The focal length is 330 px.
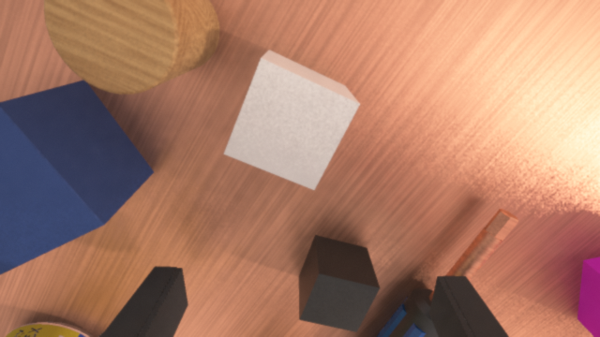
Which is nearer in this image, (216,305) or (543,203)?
(543,203)

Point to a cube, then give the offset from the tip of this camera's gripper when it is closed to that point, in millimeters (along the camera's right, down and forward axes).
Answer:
(337,284), offset (11, -4, -4)

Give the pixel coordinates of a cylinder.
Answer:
[131, 39]

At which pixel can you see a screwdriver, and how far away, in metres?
(420, 300), 0.146 metres

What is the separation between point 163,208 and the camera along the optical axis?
0.139 metres

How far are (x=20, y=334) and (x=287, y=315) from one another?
125mm

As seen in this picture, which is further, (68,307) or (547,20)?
(68,307)

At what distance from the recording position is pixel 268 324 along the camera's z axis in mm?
168

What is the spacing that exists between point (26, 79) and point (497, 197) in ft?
0.616

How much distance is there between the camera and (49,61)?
115 mm

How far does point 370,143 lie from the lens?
129 mm

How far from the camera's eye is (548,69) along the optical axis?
0.389ft

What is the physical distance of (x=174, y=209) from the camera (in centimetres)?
14.0

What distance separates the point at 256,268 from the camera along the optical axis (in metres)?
0.153

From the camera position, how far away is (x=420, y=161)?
0.434 ft

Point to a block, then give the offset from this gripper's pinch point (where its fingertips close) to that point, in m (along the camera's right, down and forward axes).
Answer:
(291, 121), offset (-0.006, -0.062, -0.035)

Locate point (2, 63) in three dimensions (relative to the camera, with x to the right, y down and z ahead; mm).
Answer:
(-104, -37, 115)

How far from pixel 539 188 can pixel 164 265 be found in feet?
0.550

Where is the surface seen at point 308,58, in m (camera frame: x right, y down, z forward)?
(0.003, -0.039, 0.116)

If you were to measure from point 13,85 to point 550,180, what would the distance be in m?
0.211

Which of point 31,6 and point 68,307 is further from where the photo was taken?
point 68,307
